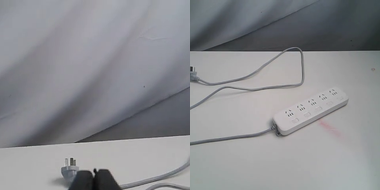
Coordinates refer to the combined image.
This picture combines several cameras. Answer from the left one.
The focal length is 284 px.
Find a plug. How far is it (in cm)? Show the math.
Position in the image: (69, 170)
Edge pixels: (64, 178), (74, 160)
Size in the image = sqrt((74 - 64)^2 + (178 - 160)^2) = 21 px
Real size: about 4.0 cm
Distance = focal length * real size / size in the image = 284 * 4.0 / 21 = 54.1 cm
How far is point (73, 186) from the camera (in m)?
0.100
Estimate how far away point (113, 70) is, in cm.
88.8
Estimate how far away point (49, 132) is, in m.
0.934
